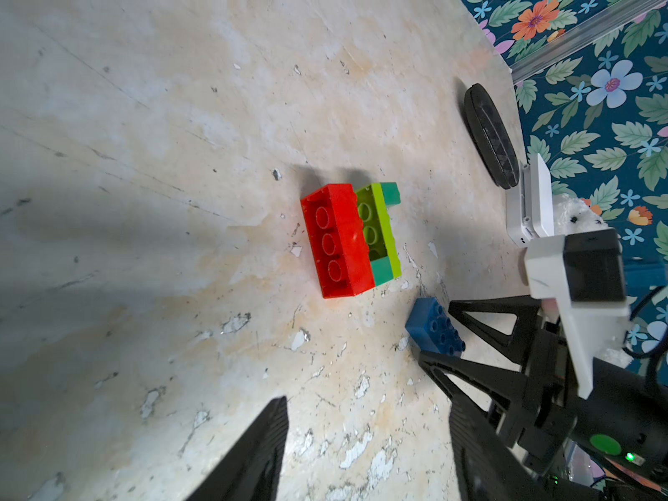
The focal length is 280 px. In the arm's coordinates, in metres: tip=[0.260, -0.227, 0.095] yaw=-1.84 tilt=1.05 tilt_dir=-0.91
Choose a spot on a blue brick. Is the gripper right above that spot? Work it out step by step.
Blue brick: pixel (433, 332)
Where the gripper would land: (264, 386)
Gap right in the picture: about 0.132 m
Gap up in the picture: about 0.029 m
Picture right, in the arm's axes = (cos(yaw), sin(yaw)) = (cos(-1.84), sin(-1.84)) = (-0.266, -0.964)
Picture up, in the arm's axes = (-sin(yaw), cos(yaw)) = (0.964, -0.266)
Move = gap right * picture right + gap up * picture up = 0.132 * (-0.266, -0.964) + 0.029 * (0.964, -0.266) = (-0.007, -0.135) m
Goal = tip + move = (0.260, -0.227) + (-0.007, -0.135) = (0.253, -0.362) m
Length of the move = sqrt((-0.007)^2 + (-0.135)^2) = 0.135 m
Lined up (within 0.02 m)? 0.135 >= 0.02, so no
